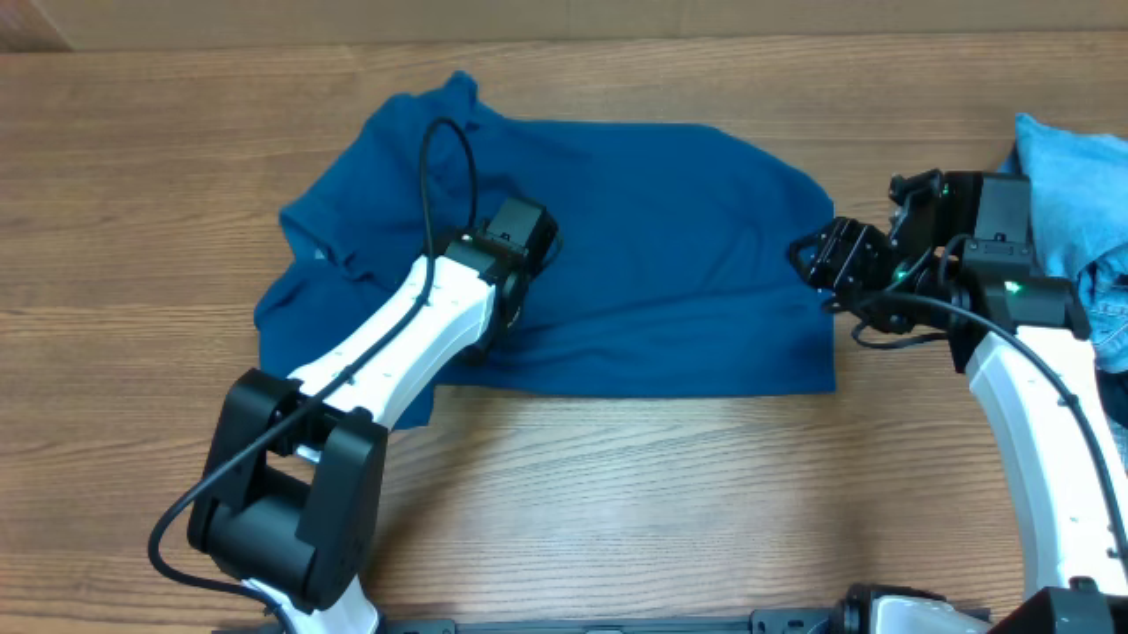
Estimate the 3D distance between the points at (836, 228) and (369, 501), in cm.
46.0
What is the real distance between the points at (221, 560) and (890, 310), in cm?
53.7
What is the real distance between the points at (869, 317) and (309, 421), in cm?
48.9
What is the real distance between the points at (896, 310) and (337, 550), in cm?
47.7
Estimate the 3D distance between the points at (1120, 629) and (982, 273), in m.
0.23
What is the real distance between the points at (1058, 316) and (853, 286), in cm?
18.6
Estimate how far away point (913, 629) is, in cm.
60.8
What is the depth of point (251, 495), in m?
0.47
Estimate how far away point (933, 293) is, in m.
0.58
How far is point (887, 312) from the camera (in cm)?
68.1
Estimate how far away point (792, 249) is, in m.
0.77
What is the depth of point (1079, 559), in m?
0.42
